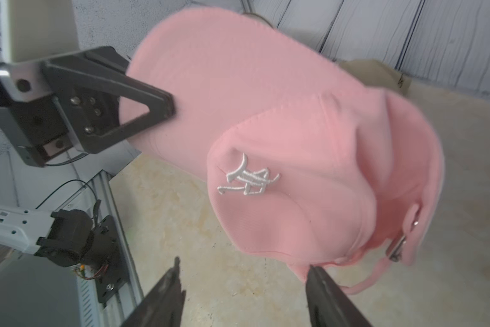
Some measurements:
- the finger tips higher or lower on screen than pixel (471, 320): higher
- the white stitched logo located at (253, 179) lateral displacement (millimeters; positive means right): +4
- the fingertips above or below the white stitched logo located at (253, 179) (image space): below
